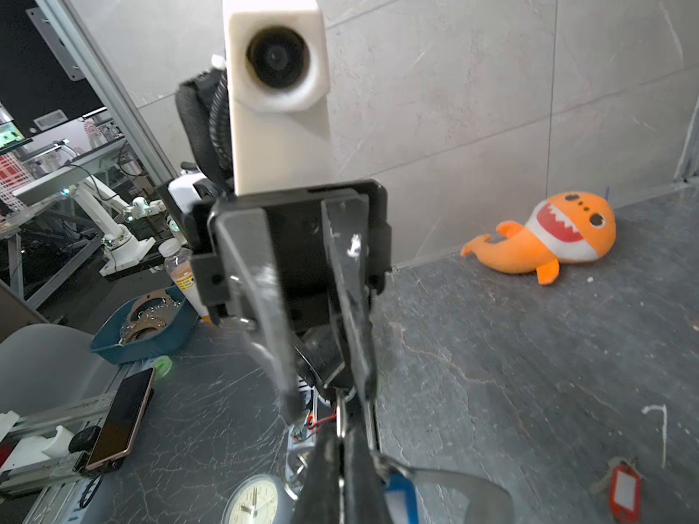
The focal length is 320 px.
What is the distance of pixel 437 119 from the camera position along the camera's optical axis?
0.61 metres

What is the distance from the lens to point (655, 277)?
0.50 meters

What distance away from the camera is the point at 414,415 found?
17.82 inches

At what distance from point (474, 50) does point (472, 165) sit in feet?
0.64

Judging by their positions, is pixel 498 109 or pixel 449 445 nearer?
pixel 449 445

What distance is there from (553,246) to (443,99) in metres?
0.31

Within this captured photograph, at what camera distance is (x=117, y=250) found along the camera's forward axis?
112.9 centimetres

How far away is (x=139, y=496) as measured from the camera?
1.580 feet

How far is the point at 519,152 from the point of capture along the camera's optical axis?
0.65m

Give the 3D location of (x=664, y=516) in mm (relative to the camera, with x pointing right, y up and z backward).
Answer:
(297, -224, -313)

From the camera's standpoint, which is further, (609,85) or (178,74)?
(609,85)

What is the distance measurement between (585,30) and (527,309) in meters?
0.46

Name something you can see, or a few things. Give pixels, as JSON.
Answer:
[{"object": "blue-tag key", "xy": [400, 507]}]

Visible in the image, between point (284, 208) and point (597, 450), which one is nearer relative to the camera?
point (284, 208)

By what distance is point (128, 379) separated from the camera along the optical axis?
25.29 inches

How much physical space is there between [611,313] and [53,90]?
3.428 feet

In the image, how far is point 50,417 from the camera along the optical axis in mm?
644

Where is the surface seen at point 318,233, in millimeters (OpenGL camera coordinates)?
(-15, 13, -152)
